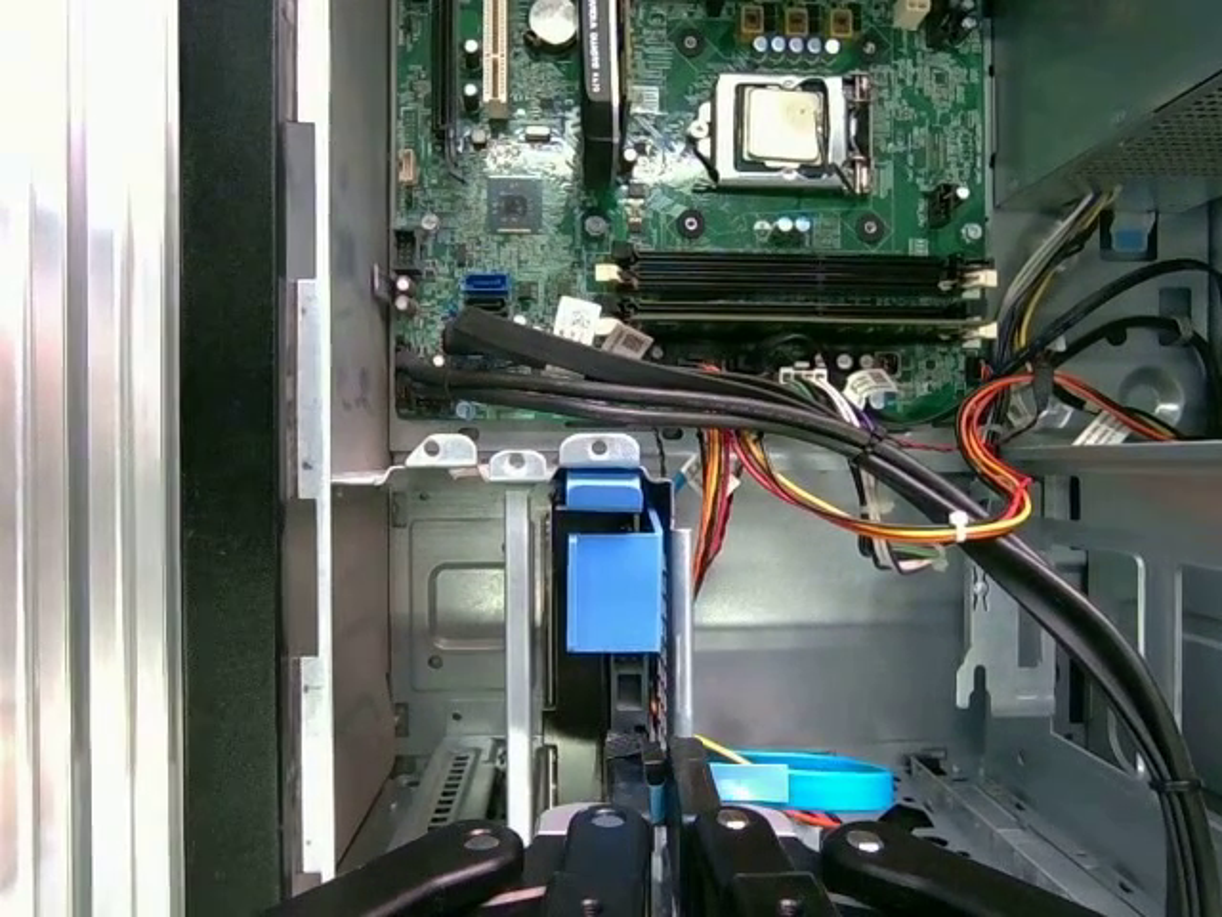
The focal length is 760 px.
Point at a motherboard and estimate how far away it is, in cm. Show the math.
Pixel: (749, 180)
Endpoints: (396, 204), (984, 204)
Apparent span = 984 - 396 = 588 px
Physical span ~ 24.4 cm
Depth = focal length * physical span / apparent span = 760 * 24.4 / 588 = 31.5 cm
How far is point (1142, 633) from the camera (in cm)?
22.9
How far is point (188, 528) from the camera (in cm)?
14.5
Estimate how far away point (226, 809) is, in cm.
14.6
